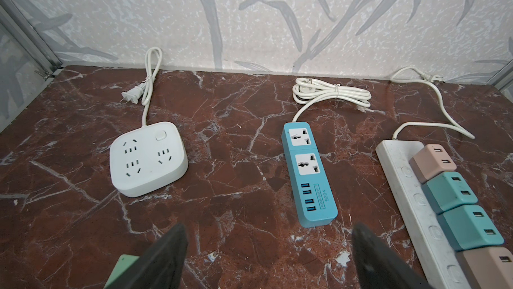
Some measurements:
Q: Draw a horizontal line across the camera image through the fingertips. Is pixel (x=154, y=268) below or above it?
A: Below.
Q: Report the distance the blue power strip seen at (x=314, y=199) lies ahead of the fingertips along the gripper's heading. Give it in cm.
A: 13.5
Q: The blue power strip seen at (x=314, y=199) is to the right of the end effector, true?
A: Yes.
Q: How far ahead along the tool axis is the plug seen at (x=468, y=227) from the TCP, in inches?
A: 3.5
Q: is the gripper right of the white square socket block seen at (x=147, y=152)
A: Yes.
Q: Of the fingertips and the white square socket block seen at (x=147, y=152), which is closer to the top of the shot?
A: The white square socket block seen at (x=147, y=152).
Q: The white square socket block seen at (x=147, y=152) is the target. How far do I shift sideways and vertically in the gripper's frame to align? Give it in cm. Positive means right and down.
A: (-18.3, 7.5)
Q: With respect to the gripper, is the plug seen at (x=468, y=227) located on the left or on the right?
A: right
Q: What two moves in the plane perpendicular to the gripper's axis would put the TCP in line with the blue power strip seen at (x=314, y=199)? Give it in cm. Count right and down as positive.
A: (6.6, 12.0)
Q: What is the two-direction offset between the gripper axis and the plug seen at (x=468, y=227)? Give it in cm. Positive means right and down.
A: (24.2, 11.7)
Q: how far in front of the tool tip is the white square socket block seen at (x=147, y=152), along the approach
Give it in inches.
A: 7.2
